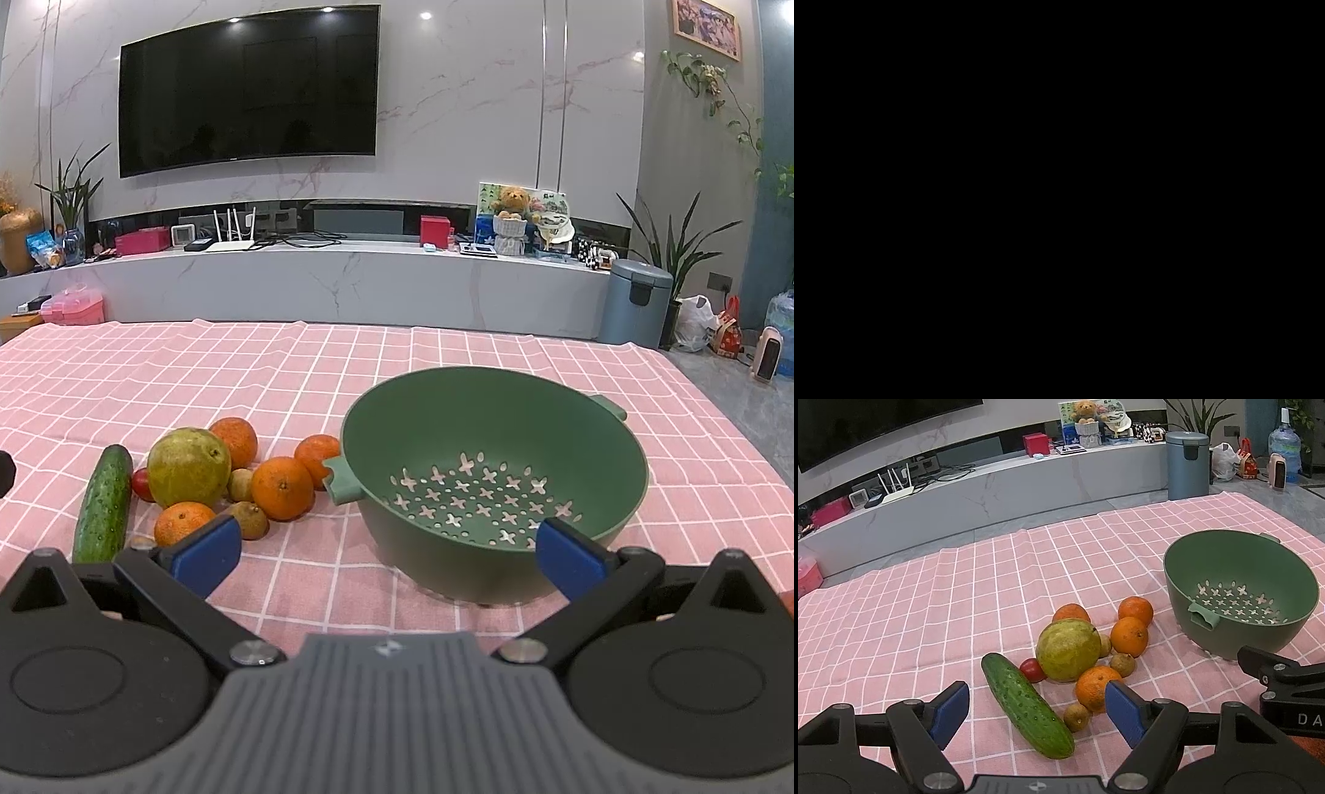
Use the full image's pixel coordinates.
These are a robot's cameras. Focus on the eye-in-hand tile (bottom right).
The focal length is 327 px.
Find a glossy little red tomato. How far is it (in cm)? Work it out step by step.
Position in the image: (1033, 670)
Edges: (1025, 660), (1038, 682)
Size in the image = √((1038 - 1025)² + (682 - 660)²) = 26 px
True size ≈ 2.8 cm
Distance from the camera = focal length · true size / size in the image = 327 · 2.8 / 26 = 35.2 cm
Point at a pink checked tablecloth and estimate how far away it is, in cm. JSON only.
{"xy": [929, 598], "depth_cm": 54.3}
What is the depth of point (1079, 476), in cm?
170.8
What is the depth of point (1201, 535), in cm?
38.7
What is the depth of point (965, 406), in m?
1.516
